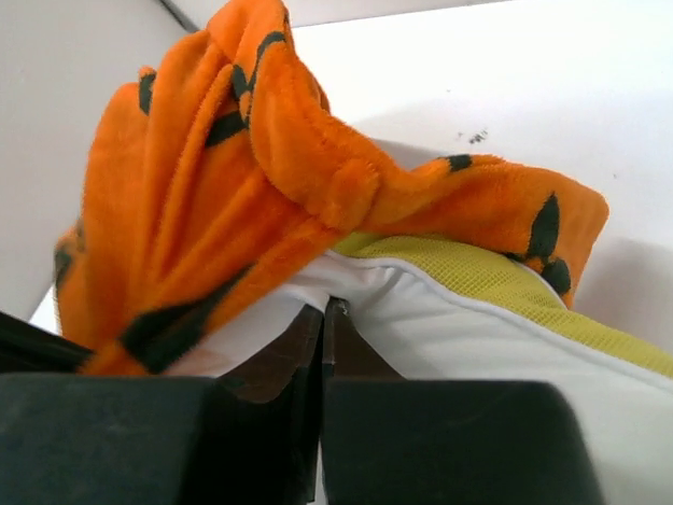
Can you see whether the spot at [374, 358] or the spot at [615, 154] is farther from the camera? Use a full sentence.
In terms of distance to the camera, between the spot at [374, 358] and the spot at [615, 154] the larger belongs to the spot at [615, 154].
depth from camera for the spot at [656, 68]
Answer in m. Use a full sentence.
The z-distance from the camera to the spot at [656, 68] is 0.265 m.
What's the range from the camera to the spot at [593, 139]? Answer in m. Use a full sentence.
In this image, the depth of the spot at [593, 139] is roughly 0.269 m.
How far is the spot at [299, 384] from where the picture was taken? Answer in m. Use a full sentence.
Judging by eye, the spot at [299, 384] is 0.075 m from the camera.
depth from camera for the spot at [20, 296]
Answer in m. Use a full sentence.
From where the picture was taken, the spot at [20, 296] is about 0.644 m away.
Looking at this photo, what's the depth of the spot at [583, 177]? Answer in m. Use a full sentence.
Looking through the camera, the spot at [583, 177] is about 0.263 m away.
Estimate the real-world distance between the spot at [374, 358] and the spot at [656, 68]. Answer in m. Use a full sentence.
The spot at [656, 68] lies at a distance from the spot at [374, 358] of about 0.299 m.
